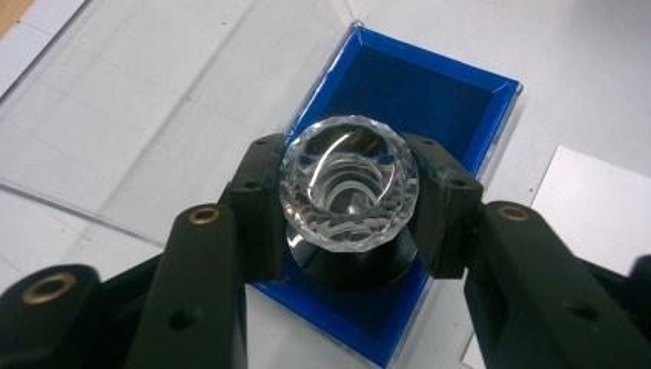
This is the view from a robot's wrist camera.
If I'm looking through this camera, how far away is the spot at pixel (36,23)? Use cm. Approximately 22.3 centimeters.
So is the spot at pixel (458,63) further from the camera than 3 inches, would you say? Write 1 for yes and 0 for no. 1
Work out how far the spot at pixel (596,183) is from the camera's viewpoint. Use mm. Approximately 145 millimeters.
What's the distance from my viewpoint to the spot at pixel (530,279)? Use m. Approximately 0.057 meters.
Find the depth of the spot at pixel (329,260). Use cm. Approximately 11.2 centimeters.
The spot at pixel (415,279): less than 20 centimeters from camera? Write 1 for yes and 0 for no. 1
